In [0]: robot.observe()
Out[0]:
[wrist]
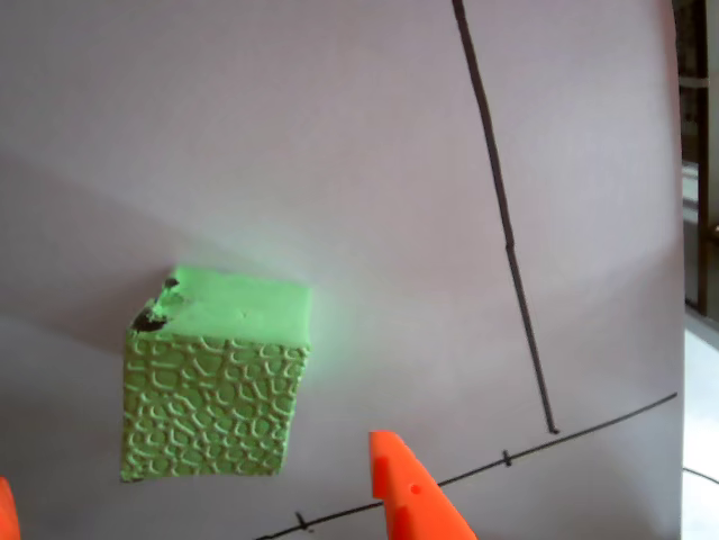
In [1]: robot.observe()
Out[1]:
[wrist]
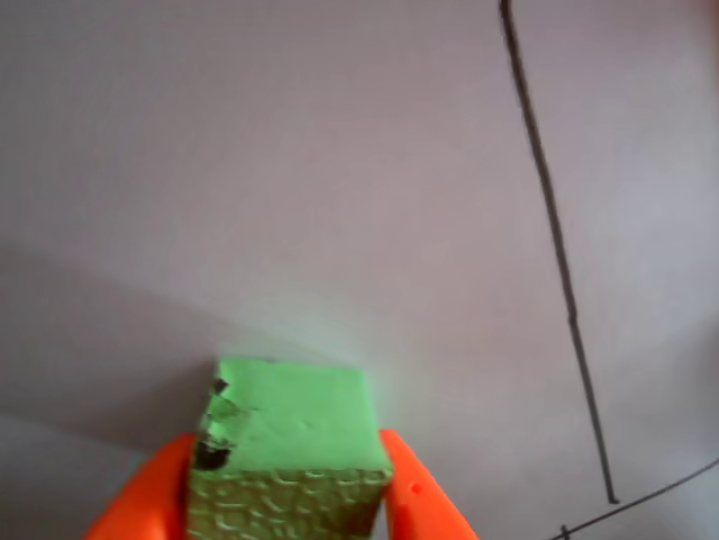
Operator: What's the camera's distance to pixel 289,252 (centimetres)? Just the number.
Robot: 8.7
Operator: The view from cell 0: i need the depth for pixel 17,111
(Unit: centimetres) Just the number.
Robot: 8.1
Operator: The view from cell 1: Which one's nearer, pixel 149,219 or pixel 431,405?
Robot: pixel 149,219
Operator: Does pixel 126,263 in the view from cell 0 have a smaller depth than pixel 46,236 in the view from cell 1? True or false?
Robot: false
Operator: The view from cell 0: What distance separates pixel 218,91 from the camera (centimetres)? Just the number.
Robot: 8.8
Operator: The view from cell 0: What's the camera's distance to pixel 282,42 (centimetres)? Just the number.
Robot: 8.7
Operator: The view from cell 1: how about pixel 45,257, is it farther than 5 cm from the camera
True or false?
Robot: true
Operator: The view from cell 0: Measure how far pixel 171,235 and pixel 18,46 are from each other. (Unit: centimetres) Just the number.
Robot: 4.8
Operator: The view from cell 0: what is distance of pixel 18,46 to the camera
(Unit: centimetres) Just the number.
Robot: 7.7
